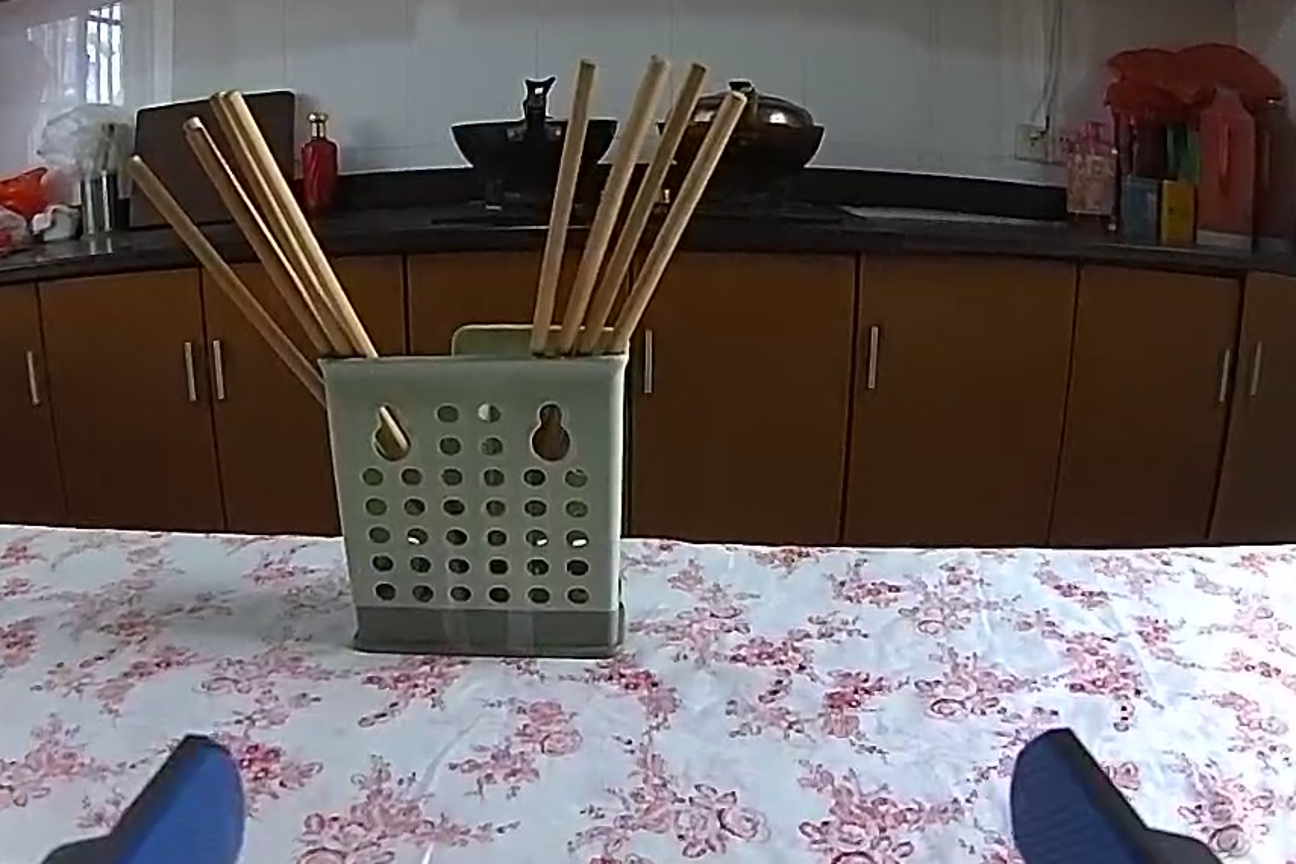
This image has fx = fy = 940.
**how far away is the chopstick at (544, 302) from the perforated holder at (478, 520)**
about 10.3 centimetres

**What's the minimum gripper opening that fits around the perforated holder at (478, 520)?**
about 12.5 centimetres

